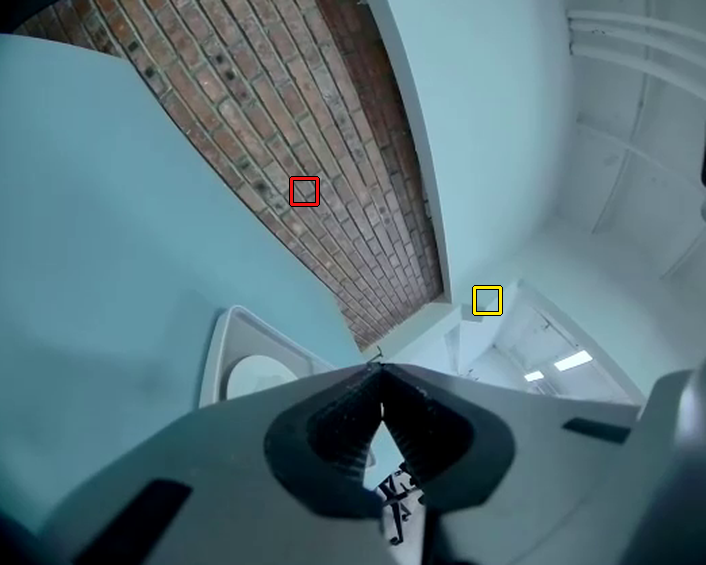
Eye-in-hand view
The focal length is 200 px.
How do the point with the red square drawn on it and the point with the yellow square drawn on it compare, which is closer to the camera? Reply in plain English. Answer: Pretty sure it's the point with the red square drawn on it.
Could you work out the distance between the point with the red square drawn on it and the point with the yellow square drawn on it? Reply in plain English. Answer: Best guess: 66.3 inches.
